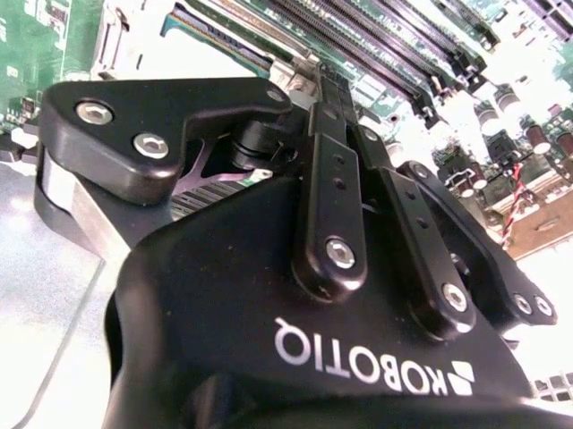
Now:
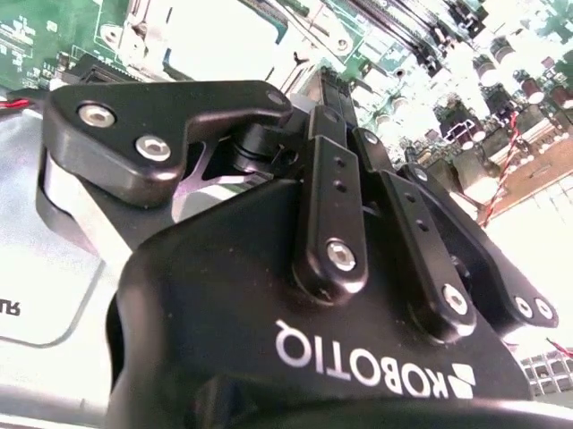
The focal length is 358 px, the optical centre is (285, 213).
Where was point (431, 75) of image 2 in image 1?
[428, 127]
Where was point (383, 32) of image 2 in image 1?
[375, 79]
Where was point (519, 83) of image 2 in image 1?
[523, 130]
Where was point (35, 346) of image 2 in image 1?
out of view
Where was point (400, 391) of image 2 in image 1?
on the gripper
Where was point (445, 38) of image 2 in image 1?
[442, 89]
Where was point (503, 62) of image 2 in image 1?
[506, 111]
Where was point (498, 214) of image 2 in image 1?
hidden
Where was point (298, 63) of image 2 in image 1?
hidden
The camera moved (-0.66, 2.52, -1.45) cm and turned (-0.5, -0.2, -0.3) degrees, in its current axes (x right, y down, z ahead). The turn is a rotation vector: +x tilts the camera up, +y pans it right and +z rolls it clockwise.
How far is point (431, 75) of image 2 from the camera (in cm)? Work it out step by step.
Same point in image 1: (428, 127)
Lens distortion: small
With the camera's turn undone = (428, 127) rotated by (0.5, 0.2, 0.3) degrees = (430, 124)
Parallax in y = 124 - 75 = 49 px
Pixels from centre = 124 - 213 = -89 px
Depth = (focal length × move down - pixels from centre × move ahead) / parallax = (358 × 2.52 - (-89) × (-1.45)) / 49 = (902.16 - 129.05) / 49 = 773.11 / 49 = 15.8 cm
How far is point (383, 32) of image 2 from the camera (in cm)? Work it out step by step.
Same point in image 1: (375, 79)
Lens distortion: small
With the camera's turn undone = (375, 79) rotated by (0.5, 0.2, 0.3) degrees = (377, 76)
Parallax in y = 76 - 32 = 44 px
Pixels from centre = 76 - 213 = -137 px
Depth = (focal length × move down - pixels from centre × move ahead) / parallax = (358 × 2.52 - (-137) × (-1.45)) / 44 = (902.16 - 198.65) / 44 = 703.51 / 44 = 16.0 cm
